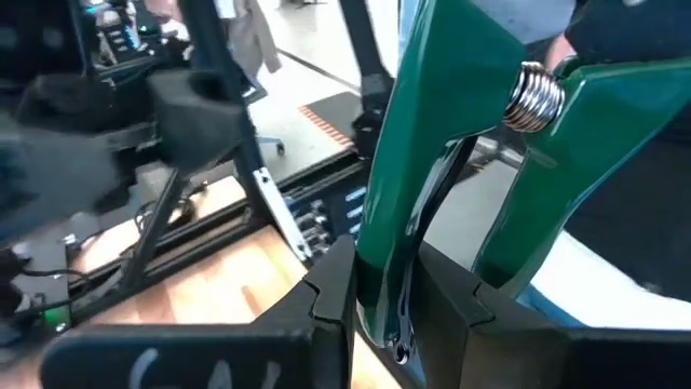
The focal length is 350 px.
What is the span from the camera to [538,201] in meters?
0.086

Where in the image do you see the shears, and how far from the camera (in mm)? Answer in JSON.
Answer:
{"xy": [380, 283], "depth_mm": 88}

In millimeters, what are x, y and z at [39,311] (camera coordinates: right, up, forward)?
(-410, -152, 459)

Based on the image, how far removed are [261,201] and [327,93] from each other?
2563 millimetres

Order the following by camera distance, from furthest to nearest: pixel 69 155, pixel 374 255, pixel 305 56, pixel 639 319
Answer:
pixel 305 56 → pixel 639 319 → pixel 69 155 → pixel 374 255

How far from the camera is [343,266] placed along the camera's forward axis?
3.30 inches

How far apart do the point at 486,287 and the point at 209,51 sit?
40.4 centimetres

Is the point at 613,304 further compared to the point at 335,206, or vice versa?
the point at 335,206

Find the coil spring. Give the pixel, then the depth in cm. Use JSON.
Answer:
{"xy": [536, 96], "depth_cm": 7.2}

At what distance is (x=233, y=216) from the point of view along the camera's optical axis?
23.79 inches

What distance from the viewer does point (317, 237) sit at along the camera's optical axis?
0.567 m

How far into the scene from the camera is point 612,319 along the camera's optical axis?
1.505 feet

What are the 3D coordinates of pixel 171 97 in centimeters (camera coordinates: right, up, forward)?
(-9.5, 5.3, 18.7)

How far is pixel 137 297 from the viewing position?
51.0 cm

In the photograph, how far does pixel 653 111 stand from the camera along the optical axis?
0.226 feet

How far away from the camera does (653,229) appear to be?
1.427 feet

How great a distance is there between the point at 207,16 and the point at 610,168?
40.3 cm

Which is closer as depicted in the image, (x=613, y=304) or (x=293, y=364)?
(x=293, y=364)

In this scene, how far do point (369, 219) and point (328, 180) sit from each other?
57.9 cm
